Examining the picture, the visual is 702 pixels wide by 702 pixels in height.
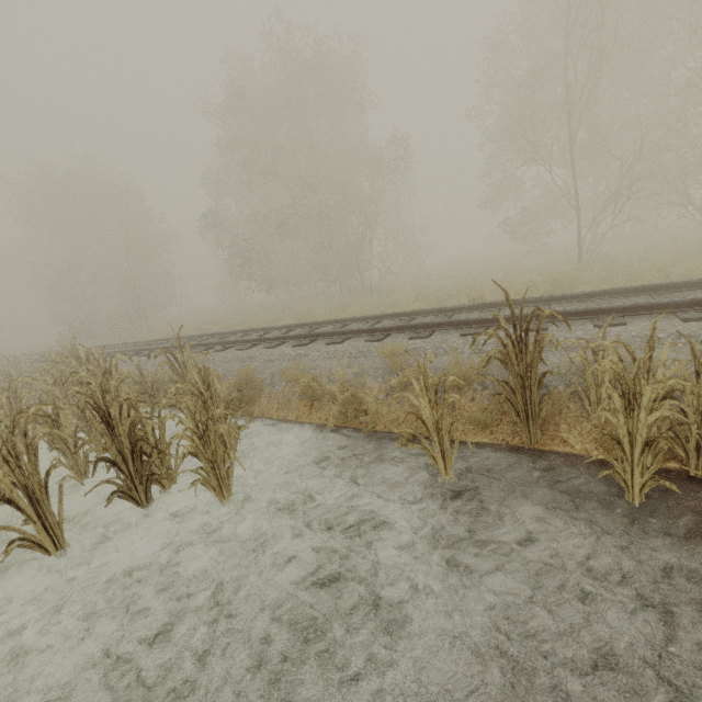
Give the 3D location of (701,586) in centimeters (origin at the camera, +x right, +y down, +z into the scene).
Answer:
(227, 153, 228)

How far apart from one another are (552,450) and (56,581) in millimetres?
5379

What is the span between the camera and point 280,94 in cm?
2547

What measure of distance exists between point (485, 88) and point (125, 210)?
108 feet

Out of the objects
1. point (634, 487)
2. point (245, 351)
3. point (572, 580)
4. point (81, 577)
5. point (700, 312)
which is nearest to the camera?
point (572, 580)

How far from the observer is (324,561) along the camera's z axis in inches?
124

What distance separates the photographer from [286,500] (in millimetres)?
4078

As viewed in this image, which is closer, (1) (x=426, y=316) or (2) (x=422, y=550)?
(2) (x=422, y=550)

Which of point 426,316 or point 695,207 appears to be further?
point 695,207

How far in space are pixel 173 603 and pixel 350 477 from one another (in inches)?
80.1

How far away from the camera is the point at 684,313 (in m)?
4.94

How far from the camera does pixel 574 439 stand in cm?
382

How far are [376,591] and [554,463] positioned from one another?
2214mm

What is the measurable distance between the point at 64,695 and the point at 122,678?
41 centimetres

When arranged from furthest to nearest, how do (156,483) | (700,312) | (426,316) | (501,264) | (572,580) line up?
(501,264) > (426,316) > (700,312) > (156,483) > (572,580)

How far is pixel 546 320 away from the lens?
593 centimetres

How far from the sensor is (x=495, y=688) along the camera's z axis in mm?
2008

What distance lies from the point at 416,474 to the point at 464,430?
36.4 inches

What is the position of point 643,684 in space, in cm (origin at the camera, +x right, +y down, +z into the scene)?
(157, 180, 189)

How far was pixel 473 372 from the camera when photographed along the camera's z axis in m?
5.00

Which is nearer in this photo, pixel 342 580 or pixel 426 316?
pixel 342 580

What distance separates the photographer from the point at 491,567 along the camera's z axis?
8.96ft
